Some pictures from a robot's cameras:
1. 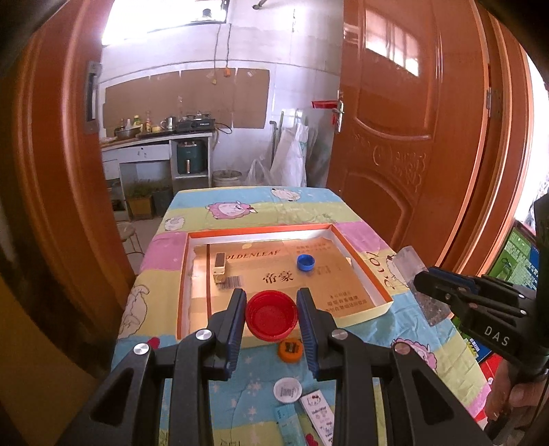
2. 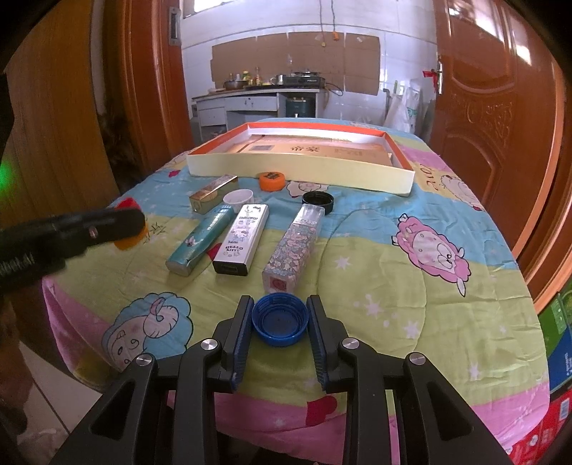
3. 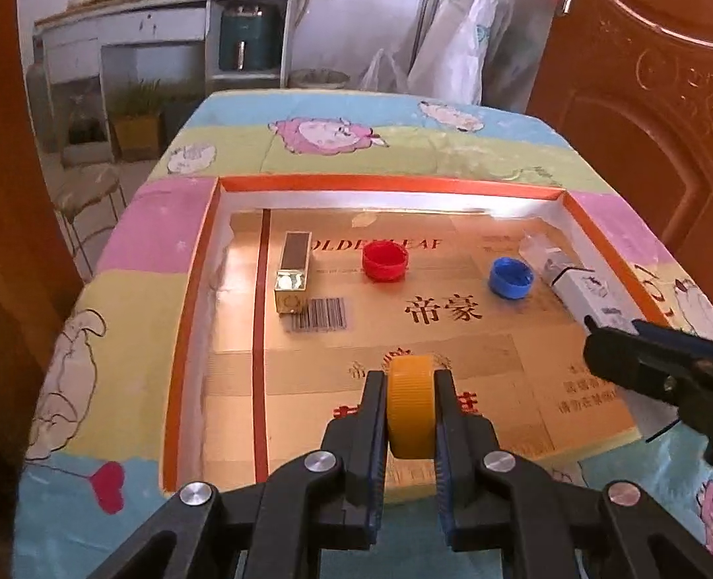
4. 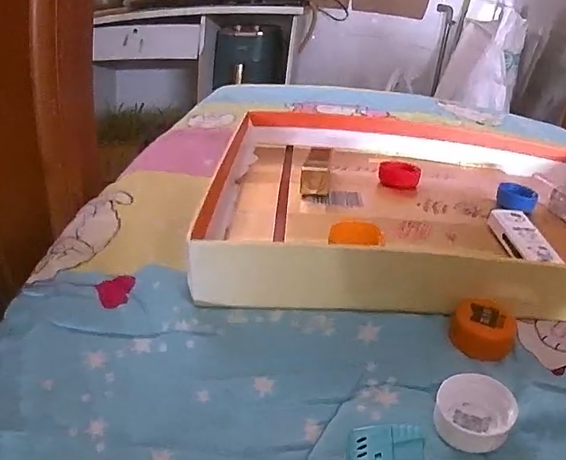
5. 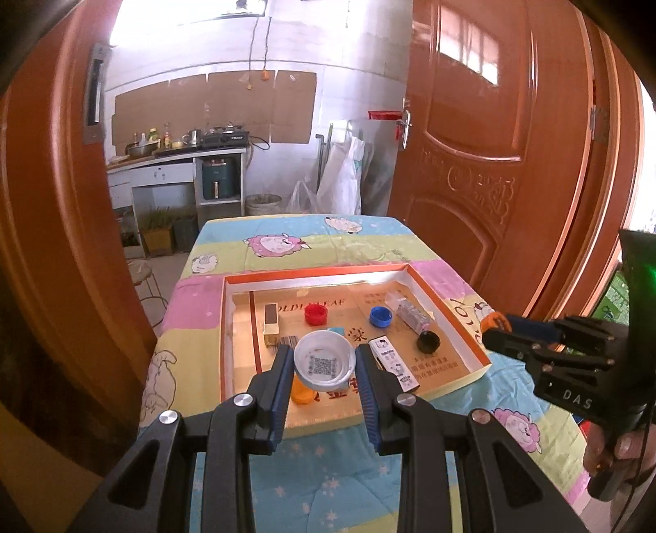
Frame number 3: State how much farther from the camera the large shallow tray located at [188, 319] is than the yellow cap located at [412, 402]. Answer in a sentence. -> From the viewpoint, the large shallow tray located at [188, 319] is farther than the yellow cap located at [412, 402] by approximately 104 mm.
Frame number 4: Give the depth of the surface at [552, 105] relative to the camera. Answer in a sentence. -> The distance from the camera to the surface at [552, 105] is 1549 mm.
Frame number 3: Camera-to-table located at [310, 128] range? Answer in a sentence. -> Relative to the camera, the table located at [310, 128] sits at a depth of 448 mm.
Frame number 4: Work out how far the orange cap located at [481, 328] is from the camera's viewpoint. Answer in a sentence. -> Measured from the camera, the orange cap located at [481, 328] is 193 mm away.
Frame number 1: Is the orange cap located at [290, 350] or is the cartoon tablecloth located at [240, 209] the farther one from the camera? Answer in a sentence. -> Between the orange cap located at [290, 350] and the cartoon tablecloth located at [240, 209], the object deeper in the scene is the cartoon tablecloth.
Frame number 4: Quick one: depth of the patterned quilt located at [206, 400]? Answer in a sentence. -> The patterned quilt located at [206, 400] has a depth from the camera of 169 mm.
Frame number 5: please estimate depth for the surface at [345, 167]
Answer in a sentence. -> From the lens, the surface at [345, 167] is about 1393 mm away.
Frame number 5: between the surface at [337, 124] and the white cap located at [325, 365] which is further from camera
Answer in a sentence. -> Checking the surface at [337, 124] against the white cap located at [325, 365], the farther from the camera turns out to be the surface at [337, 124].
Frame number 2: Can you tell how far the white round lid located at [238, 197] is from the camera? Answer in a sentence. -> The white round lid located at [238, 197] lies at roughly 217 mm from the camera.
